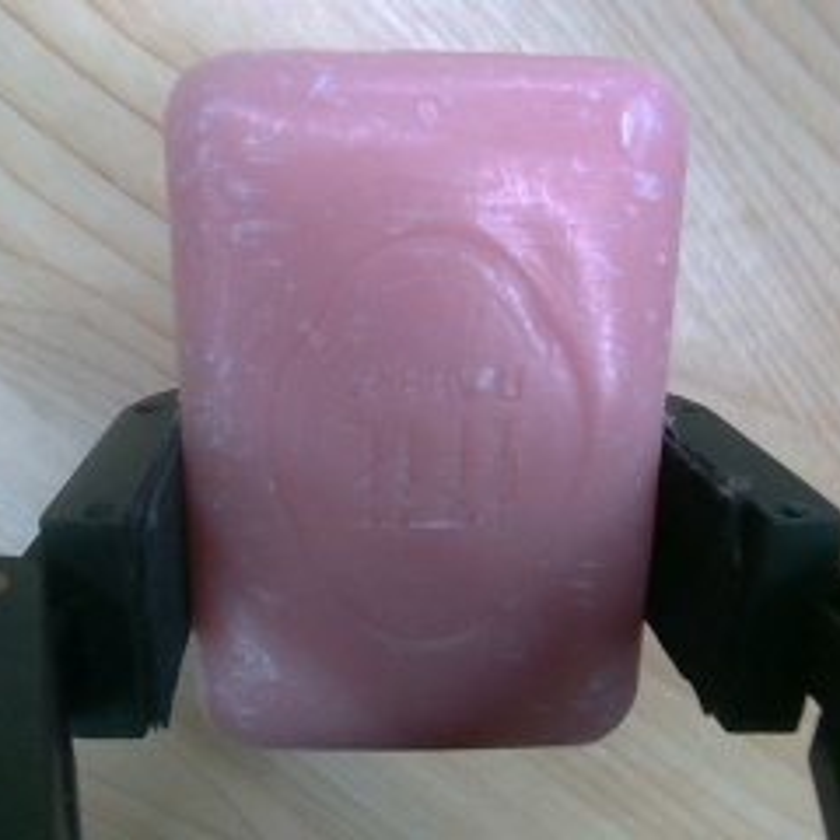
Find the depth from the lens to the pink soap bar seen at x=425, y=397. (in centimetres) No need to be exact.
7 cm
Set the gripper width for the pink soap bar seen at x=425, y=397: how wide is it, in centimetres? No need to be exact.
5 cm
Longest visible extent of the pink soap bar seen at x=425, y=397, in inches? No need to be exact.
3 in
